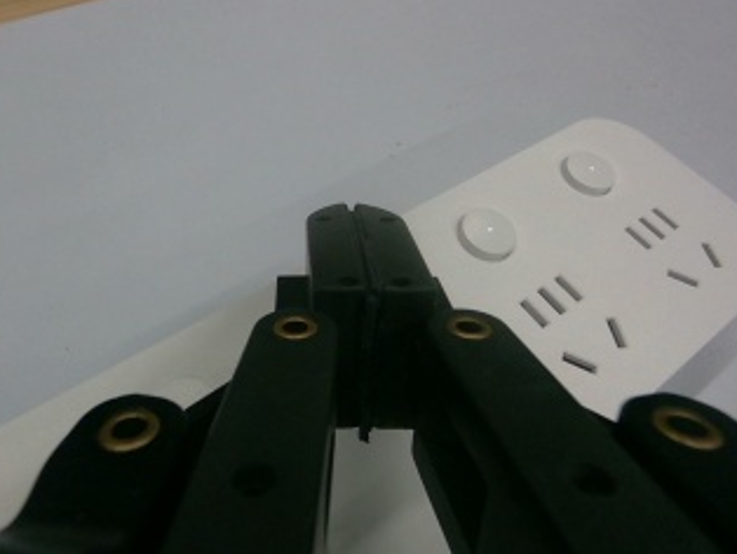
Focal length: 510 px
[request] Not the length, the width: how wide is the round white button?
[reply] About 1.5 cm, judging by the image.
